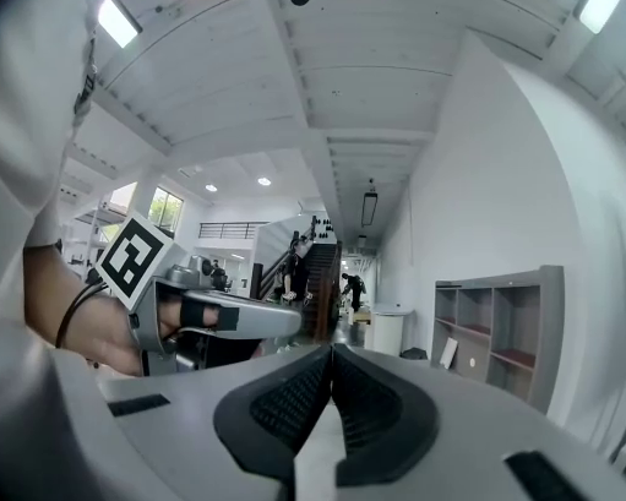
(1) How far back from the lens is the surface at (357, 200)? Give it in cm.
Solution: ~344.5 centimetres
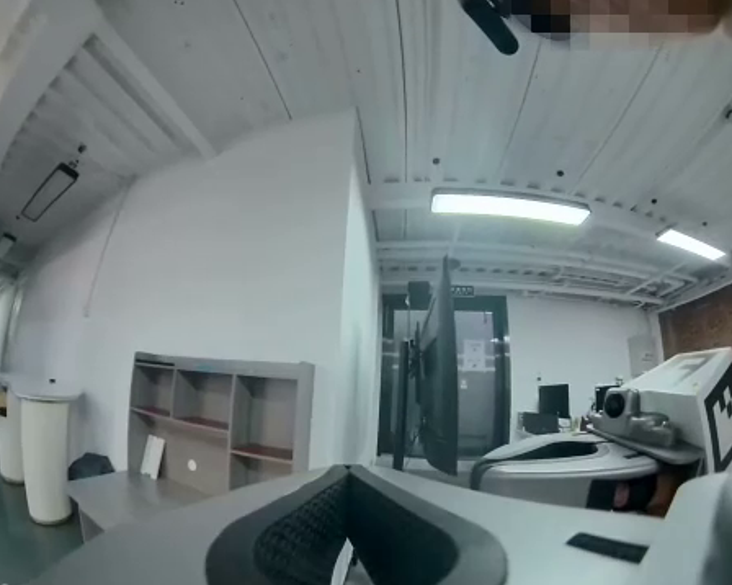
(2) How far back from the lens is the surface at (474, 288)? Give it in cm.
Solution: ~325.2 centimetres
